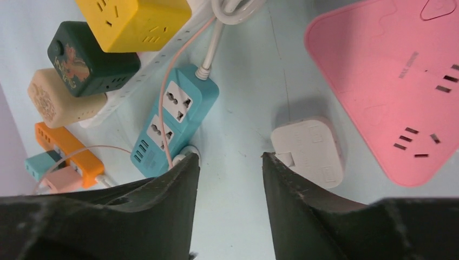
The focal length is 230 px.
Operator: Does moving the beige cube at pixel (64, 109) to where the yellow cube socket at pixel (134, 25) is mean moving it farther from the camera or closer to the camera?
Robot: Closer
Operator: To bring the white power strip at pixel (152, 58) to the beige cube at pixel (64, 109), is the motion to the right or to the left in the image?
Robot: Left
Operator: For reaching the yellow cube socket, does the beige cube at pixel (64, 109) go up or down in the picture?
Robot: Up
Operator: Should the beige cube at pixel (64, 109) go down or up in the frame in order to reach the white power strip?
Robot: Up
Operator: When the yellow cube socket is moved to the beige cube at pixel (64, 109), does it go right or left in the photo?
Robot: Left
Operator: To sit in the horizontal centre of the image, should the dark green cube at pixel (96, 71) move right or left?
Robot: Right
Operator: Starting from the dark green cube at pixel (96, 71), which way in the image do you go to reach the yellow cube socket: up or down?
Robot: Up
